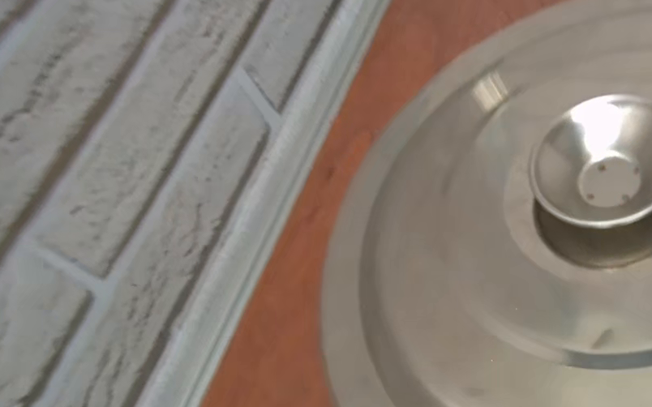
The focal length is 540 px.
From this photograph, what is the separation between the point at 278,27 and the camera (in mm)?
418

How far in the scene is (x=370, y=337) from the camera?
0.691ft

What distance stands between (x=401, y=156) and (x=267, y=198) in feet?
0.42

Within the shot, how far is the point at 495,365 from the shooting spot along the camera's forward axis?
171 mm

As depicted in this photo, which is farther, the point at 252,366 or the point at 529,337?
the point at 252,366

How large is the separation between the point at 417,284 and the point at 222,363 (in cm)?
9.8

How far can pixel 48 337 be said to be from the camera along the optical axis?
0.30m

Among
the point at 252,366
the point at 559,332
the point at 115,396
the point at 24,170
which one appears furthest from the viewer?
the point at 115,396

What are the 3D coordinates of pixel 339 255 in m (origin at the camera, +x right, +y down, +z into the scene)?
(0.007, 0.022, 0.249)

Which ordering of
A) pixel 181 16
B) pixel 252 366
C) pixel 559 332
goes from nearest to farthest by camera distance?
1. pixel 559 332
2. pixel 252 366
3. pixel 181 16

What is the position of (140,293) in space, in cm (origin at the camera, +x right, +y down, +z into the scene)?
(-9.6, 4.8, 33.3)

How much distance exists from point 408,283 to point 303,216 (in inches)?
3.36

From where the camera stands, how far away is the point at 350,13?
1.406ft

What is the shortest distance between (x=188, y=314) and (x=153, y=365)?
0.106 feet

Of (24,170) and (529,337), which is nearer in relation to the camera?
(529,337)

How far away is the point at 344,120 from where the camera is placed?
1.037 feet

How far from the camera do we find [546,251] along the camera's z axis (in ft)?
0.60

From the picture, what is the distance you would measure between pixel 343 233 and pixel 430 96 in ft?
0.27

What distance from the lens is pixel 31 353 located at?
0.29 meters

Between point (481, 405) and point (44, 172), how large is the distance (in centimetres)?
22.9

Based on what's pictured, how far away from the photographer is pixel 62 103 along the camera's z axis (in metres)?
0.31

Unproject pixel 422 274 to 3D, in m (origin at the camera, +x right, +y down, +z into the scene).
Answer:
(0.038, 0.026, 0.213)

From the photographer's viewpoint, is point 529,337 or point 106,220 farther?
point 106,220
